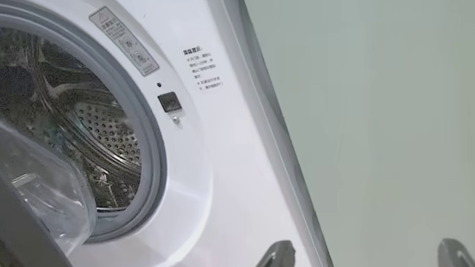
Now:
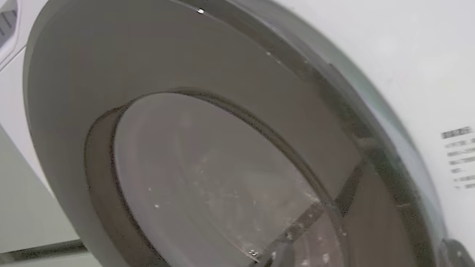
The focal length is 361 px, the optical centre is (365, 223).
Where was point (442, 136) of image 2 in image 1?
[183, 52]
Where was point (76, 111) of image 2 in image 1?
out of view
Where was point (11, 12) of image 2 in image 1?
out of view
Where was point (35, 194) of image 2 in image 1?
out of view
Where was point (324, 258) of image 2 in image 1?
[117, 161]
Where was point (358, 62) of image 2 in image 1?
[121, 2]
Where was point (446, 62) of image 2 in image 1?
[177, 6]
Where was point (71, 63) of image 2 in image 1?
out of view
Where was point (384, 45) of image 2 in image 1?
out of view
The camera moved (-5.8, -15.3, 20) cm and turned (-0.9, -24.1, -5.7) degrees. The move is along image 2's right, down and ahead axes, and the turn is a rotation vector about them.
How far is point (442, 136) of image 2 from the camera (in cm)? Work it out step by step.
Match in image 1: (183, 52)
Lens distortion: small
Corrected for the turn = (183, 52) rotated by (0.9, 24.1, 5.7) degrees = (363, 54)
Parallax in y = 54 - 136 = -82 px
Pixels from centre = 54 - 223 = -169 px
Depth = (focal length * move down - pixels from centre * move ahead) / parallax = (361 * (-15.3) - (-169) * 20) / (-82) = (-5523.3 - (-3380)) / (-82) = -2143.3 / (-82) = 26.1 cm
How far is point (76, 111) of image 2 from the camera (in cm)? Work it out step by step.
Match in image 1: out of view, so can't triangulate
Depth ≈ 34.8 cm
